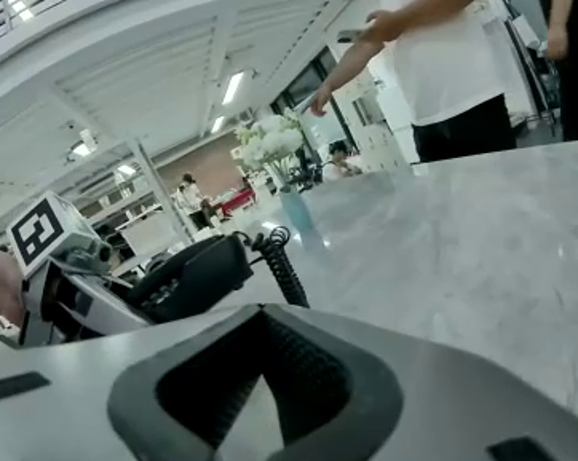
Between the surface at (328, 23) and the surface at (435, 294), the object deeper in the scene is the surface at (328, 23).
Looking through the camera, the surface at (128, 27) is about 1.10 metres away.
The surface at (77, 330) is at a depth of 0.17 metres.
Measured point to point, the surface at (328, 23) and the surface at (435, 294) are 3.66 metres apart.
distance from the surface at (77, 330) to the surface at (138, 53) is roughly 2.49 metres
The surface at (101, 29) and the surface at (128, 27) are 0.21 metres apart.
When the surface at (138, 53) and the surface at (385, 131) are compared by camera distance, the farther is the surface at (385, 131).
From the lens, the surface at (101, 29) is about 1.03 metres away.
